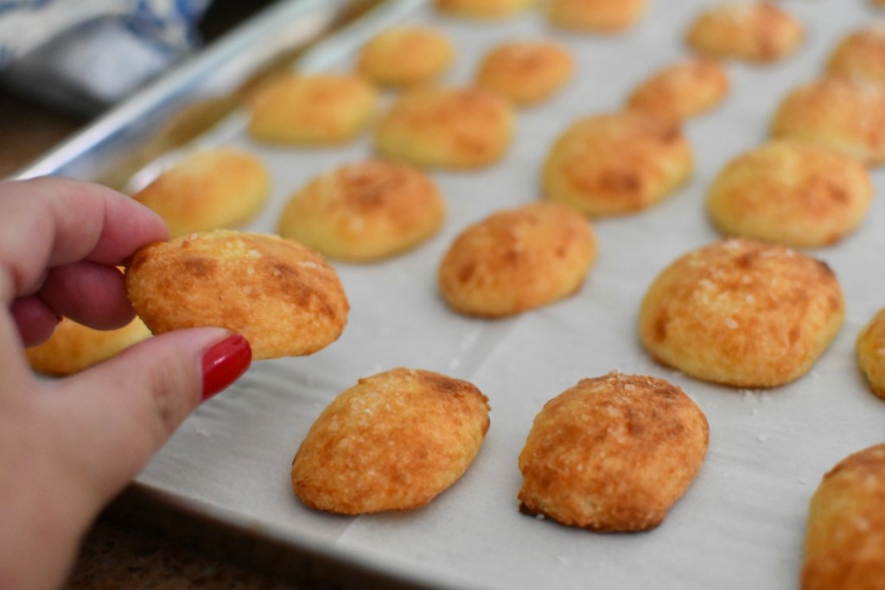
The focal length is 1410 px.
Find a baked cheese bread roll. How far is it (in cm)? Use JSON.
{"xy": [238, 290], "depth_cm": 32.8}
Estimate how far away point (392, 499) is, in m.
0.32
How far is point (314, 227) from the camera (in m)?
0.43
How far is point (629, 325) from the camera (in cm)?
39.4
